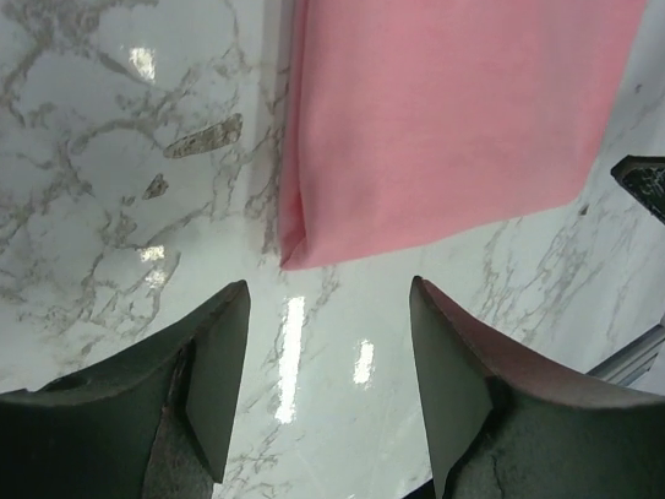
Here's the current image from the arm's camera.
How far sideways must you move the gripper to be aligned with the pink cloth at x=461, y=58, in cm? My estimate is 5.3 cm to the right.
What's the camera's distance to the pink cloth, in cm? Maybe 19.1 cm.
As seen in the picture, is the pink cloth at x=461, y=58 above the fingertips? Yes.
